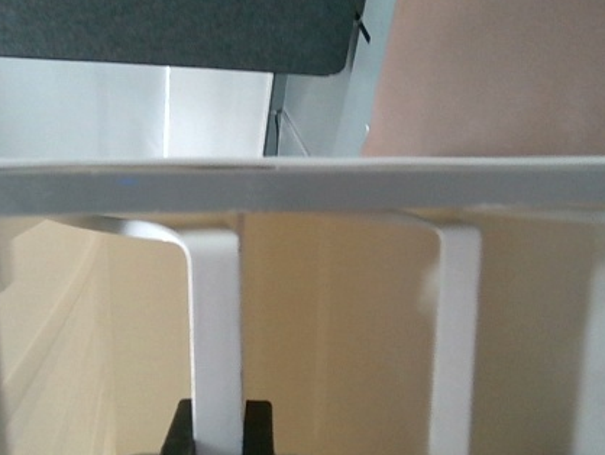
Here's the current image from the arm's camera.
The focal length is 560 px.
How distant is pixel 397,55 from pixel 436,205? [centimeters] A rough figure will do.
47 cm
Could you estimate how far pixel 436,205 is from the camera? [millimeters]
147 mm
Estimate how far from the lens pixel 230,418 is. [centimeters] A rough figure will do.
13 cm
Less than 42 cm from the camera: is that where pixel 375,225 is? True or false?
True
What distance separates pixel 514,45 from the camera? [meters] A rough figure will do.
0.40 m
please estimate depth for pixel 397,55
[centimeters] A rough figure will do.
58 cm
